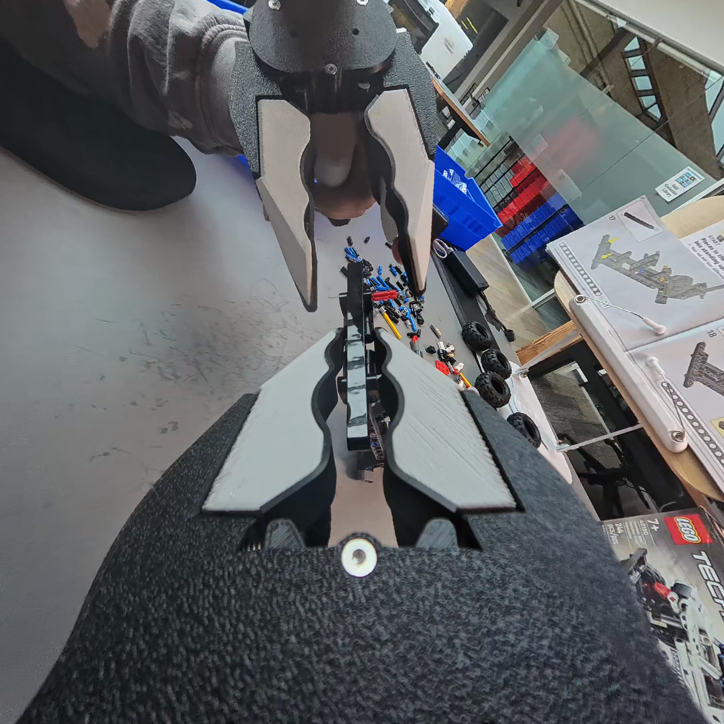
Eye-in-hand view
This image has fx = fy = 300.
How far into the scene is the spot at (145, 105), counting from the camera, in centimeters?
24.2 cm
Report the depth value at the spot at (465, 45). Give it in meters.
3.349 m
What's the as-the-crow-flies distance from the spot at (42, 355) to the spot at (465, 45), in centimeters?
489.6 cm
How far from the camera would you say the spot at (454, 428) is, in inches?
3.2 in
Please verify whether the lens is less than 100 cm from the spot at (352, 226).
yes
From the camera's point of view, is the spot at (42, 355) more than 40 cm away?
no
